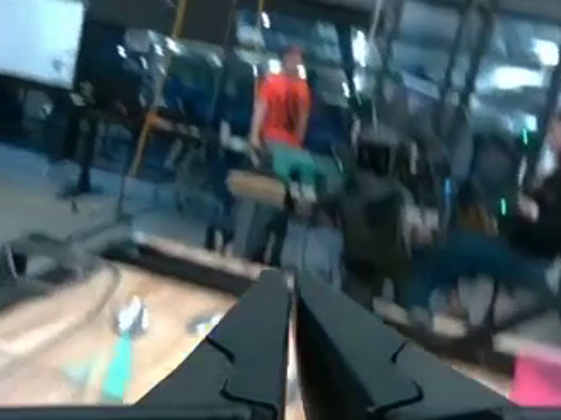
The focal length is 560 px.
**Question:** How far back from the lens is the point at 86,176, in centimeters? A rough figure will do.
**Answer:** approximately 471cm

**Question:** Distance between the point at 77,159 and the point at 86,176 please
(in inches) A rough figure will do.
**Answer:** approximately 8in

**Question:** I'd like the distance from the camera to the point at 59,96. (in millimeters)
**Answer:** approximately 4792mm

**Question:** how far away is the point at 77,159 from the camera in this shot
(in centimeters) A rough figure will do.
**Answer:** approximately 478cm

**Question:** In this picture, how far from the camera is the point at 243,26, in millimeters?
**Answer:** approximately 4628mm

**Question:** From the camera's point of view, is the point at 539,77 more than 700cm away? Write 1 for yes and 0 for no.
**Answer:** 0

